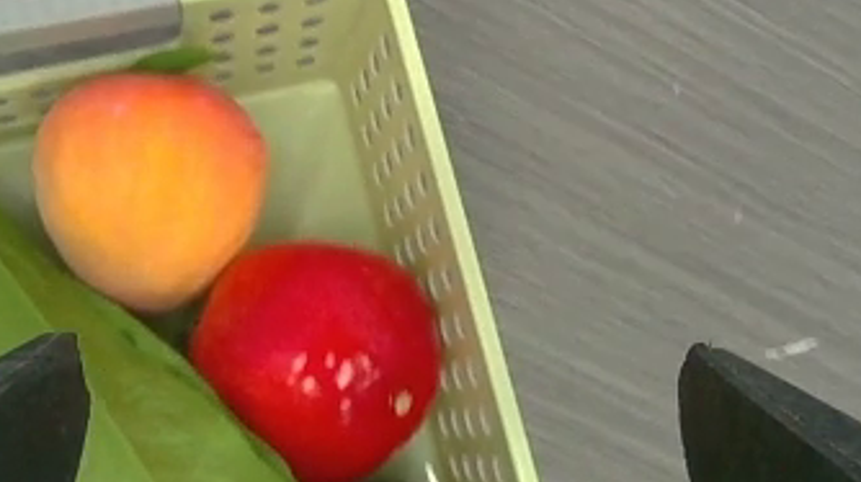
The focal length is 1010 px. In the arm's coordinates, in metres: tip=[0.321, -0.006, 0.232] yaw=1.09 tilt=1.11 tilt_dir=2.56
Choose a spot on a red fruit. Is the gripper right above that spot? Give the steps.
Red fruit: pixel (318, 341)
Going straight down, the gripper lands at: (282, 416)
Error right in the image ≈ 0.009 m
Error up in the image ≈ 0.020 m
Image right, in the arm's axes = (cos(yaw), sin(yaw)) = (cos(1.09), sin(1.09)) = (0.462, 0.887)
Image up, in the arm's axes = (-sin(yaw), cos(yaw)) = (-0.887, 0.462)
Move = error right * image right + error up * image up = 0.009 * (0.462, 0.887) + 0.020 * (-0.887, 0.462) = (-0.014, 0.017) m
New position = tip + move = (0.321, -0.006) + (-0.014, 0.017) = (0.307, 0.011) m
Distance to move = sqrt((-0.014)^2 + 0.017^2) = 0.022 m
Lined up (within 0.02 m)? 0.022 >= 0.02, so no
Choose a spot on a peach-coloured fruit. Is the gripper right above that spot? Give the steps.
Peach-coloured fruit: pixel (150, 161)
Going straight down, the gripper lands at: (282, 416)
Error right in the image ≈ -0.040 m
Error up in the image ≈ 0.070 m
Image right, in the arm's axes = (cos(yaw), sin(yaw)) = (cos(1.09), sin(1.09)) = (0.462, 0.887)
Image up, in the arm's axes = (-sin(yaw), cos(yaw)) = (-0.887, 0.462)
Move = error right * image right + error up * image up = -0.040 * (0.462, 0.887) + 0.070 * (-0.887, 0.462) = (-0.081, -0.003) m
New position = tip + move = (0.321, -0.006) + (-0.081, -0.003) = (0.240, -0.009) m
Distance to move = sqrt((-0.081)^2 + (-0.003)^2) = 0.081 m
Lined up (within 0.02 m)? 0.081 >= 0.02, so no
